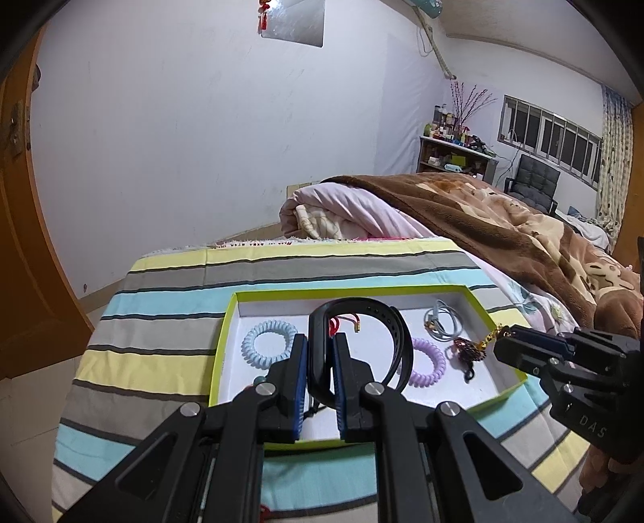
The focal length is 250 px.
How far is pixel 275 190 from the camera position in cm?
131.2

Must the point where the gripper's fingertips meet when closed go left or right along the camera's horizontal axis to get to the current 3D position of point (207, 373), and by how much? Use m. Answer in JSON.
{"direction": "left", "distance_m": 0.100}

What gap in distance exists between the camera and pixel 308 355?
112 mm

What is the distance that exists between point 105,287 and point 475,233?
1520 mm

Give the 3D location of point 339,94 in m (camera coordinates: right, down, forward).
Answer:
(0.132, -1.108, 1.204)

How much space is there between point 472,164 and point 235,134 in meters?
2.081

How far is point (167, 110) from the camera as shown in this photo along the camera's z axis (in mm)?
727

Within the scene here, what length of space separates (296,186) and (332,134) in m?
0.405

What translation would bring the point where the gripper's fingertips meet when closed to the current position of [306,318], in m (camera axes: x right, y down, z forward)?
(-0.012, 0.009, 0.129)

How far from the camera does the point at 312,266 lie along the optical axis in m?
0.341

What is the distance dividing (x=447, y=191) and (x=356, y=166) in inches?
37.17

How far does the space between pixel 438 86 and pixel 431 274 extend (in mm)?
2569

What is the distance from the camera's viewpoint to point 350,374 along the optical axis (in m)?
0.089

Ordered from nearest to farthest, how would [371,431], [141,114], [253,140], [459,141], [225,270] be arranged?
[371,431] < [225,270] < [141,114] < [253,140] < [459,141]

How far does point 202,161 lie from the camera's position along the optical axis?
0.968 meters

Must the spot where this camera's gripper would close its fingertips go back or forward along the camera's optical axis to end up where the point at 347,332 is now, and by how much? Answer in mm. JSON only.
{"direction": "forward", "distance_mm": 117}

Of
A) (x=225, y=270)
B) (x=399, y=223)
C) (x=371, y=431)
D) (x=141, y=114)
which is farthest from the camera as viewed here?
(x=141, y=114)

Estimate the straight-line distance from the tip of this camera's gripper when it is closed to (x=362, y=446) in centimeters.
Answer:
10.2

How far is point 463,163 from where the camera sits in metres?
1.887

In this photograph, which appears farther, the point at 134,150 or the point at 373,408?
the point at 134,150

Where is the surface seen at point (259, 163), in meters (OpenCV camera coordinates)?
(-0.302, -0.585, 1.163)

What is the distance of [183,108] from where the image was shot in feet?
2.513

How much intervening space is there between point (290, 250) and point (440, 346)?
0.817 ft

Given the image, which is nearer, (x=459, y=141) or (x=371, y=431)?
(x=371, y=431)

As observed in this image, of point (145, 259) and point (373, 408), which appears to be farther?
point (145, 259)

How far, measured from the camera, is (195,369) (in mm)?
197

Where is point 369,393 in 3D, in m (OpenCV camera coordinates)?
(0.017, 0.039, 0.075)
